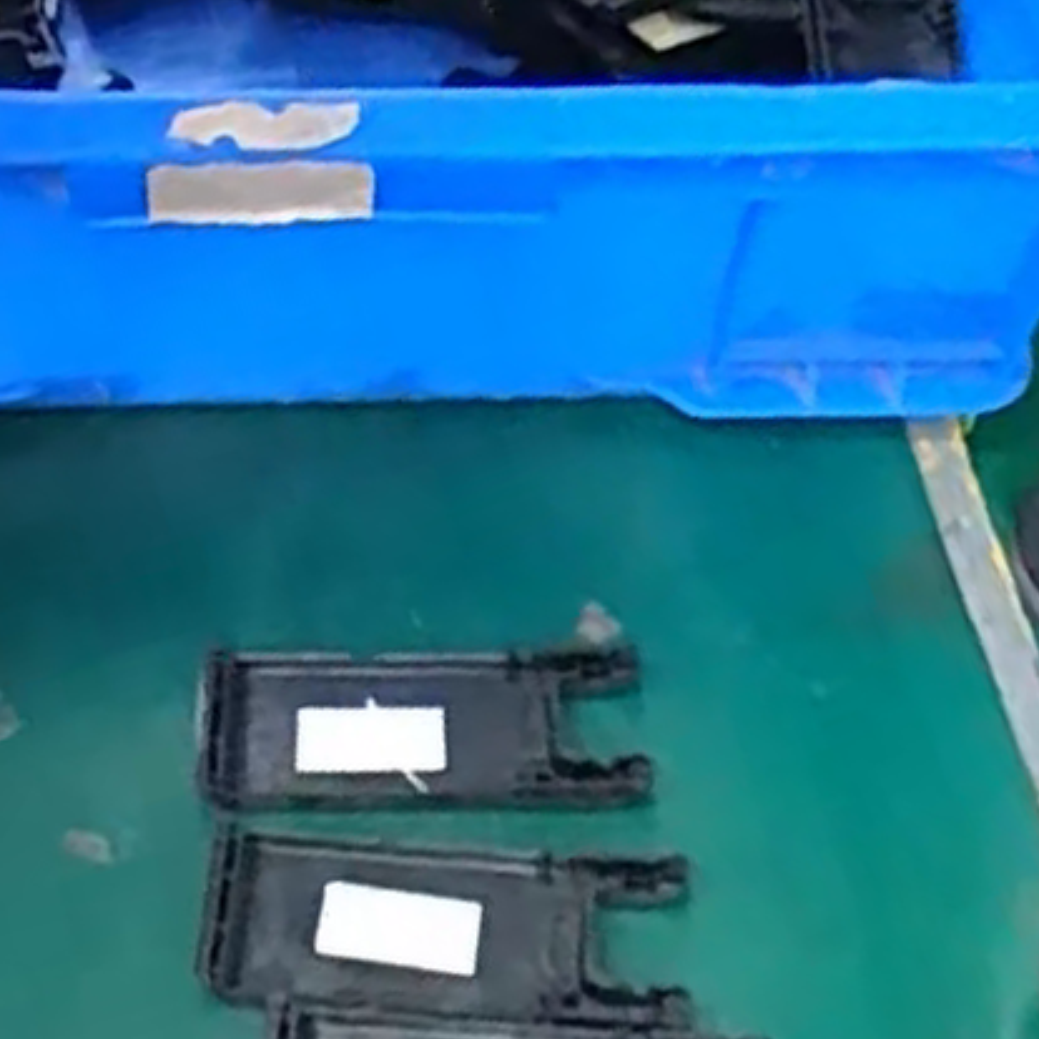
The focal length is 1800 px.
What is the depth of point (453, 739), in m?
0.42
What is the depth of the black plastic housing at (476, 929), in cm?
39.0
